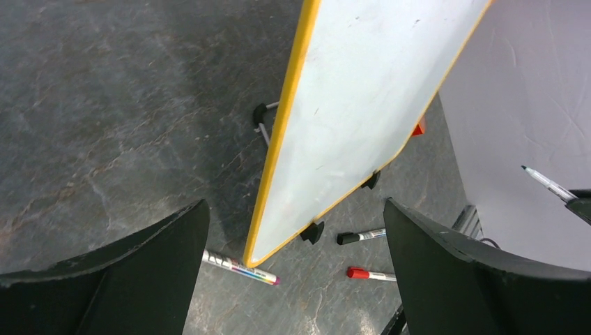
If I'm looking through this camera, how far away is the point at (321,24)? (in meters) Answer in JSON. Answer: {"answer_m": 0.146}
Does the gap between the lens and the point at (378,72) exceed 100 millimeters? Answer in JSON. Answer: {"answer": true}
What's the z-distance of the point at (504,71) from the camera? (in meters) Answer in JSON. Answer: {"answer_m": 0.688}
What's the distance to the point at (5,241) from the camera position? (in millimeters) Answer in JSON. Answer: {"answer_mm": 193}
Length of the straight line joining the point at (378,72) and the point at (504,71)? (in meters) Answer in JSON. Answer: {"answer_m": 0.630}
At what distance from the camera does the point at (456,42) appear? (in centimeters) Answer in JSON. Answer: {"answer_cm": 36.0}
